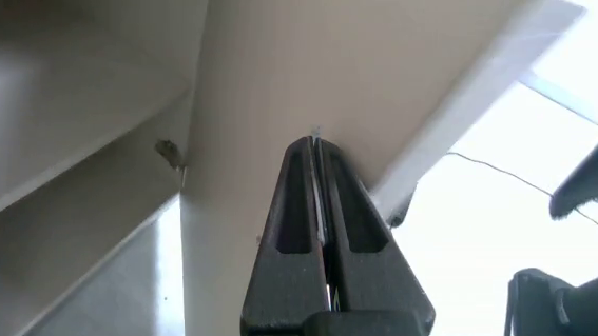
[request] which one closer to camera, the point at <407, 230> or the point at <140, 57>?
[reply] The point at <140, 57>.
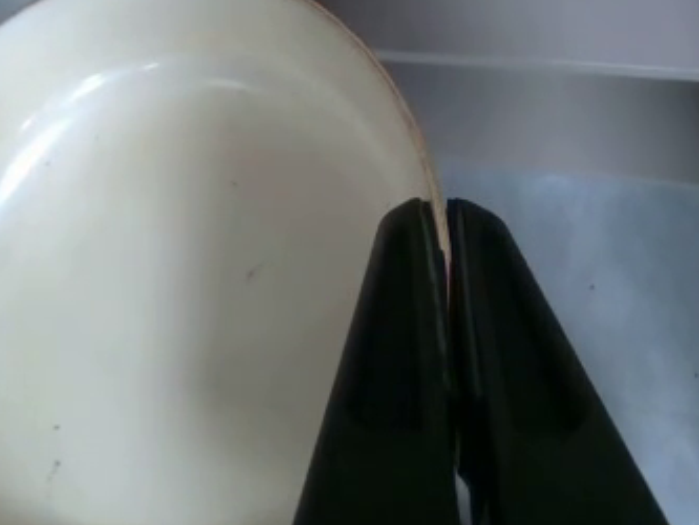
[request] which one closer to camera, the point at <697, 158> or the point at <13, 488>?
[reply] The point at <13, 488>.
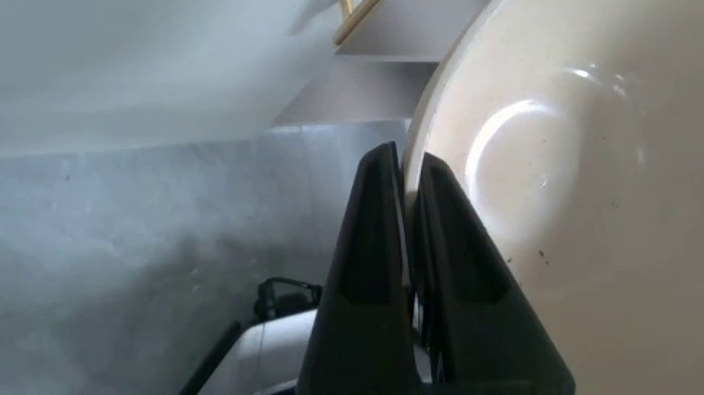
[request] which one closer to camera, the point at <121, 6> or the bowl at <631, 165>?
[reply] The bowl at <631, 165>.
